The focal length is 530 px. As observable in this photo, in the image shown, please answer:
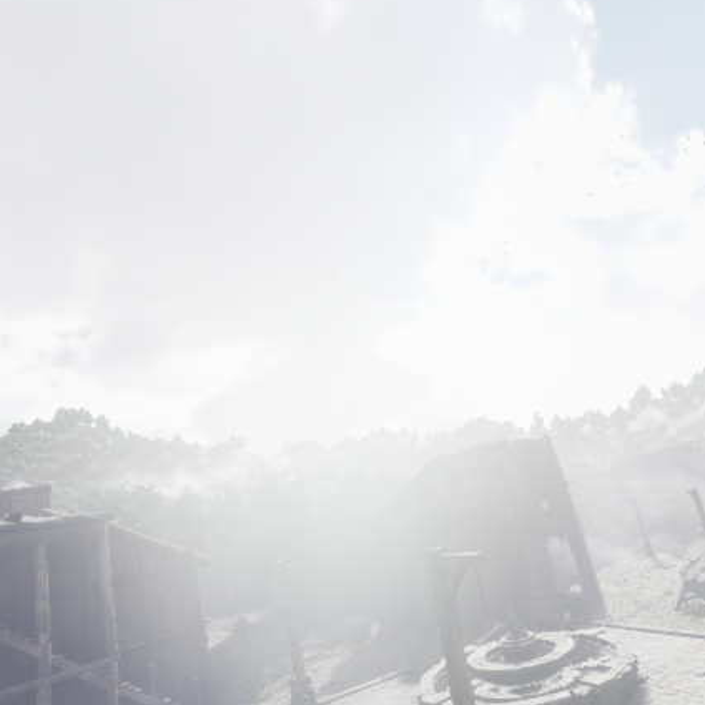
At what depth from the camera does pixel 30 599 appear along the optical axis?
2333 centimetres

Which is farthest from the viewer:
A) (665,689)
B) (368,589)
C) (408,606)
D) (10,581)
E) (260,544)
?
(368,589)

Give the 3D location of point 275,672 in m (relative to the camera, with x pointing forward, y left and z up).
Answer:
(27.67, 3.61, -16.24)

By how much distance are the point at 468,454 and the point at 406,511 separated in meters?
9.11

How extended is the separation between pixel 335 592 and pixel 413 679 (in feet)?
91.3

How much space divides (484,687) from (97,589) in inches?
711

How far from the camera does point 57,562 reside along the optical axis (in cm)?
2443

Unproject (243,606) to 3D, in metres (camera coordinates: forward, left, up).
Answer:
(53.35, 9.93, -24.66)

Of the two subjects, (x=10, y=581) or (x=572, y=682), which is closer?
(x=572, y=682)

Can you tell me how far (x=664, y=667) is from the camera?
45.6 ft

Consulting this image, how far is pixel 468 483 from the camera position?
1154 inches

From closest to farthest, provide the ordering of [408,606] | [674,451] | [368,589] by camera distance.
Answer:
1. [408,606]
2. [368,589]
3. [674,451]

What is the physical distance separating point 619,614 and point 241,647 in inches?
907

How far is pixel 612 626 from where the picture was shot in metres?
18.4

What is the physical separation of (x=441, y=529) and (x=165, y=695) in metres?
19.6

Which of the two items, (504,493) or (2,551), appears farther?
(504,493)

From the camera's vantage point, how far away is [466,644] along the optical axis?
1950 centimetres

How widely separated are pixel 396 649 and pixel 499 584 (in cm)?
658

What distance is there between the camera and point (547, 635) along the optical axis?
15.6 metres

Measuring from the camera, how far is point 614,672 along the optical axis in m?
12.6

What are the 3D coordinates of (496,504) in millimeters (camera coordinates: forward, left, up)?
(30543, -8690, -9127)

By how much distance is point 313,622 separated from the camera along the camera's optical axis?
37906 mm

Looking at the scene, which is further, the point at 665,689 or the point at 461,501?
the point at 461,501
